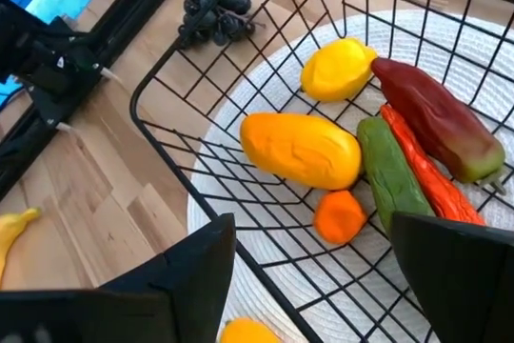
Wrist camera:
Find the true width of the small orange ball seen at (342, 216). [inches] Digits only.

1.6

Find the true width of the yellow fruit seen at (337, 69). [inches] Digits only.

2.2

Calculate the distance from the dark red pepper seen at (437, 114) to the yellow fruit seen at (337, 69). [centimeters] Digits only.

9.3

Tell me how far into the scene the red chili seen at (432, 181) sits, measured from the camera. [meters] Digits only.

0.227

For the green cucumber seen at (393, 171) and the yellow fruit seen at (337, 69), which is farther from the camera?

yellow fruit

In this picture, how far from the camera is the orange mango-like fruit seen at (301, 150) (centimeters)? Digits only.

24.5

